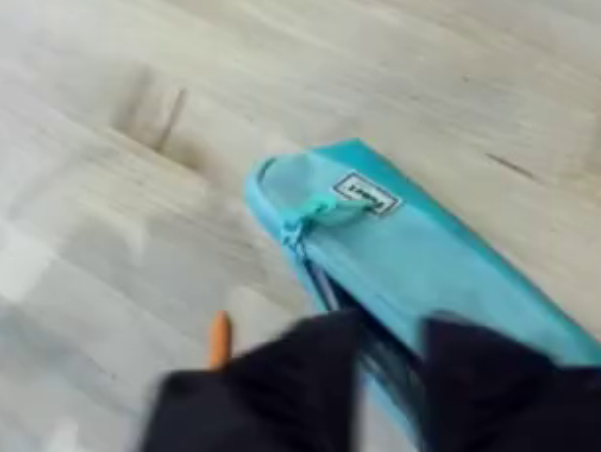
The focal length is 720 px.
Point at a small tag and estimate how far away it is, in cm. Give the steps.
Location: (356, 187)
Opposite edges: (341, 180), (392, 209)
Apparent size = sqrt((392 - 341)^2 + (209 - 180)^2) = 59 px
Physical size: about 3.1 cm
Distance from the camera = focal length * physical size / apparent size = 720 * 3.1 / 59 = 37.8 cm
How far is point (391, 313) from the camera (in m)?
0.305
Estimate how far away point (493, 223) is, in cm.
40.5
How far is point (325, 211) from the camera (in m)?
0.340
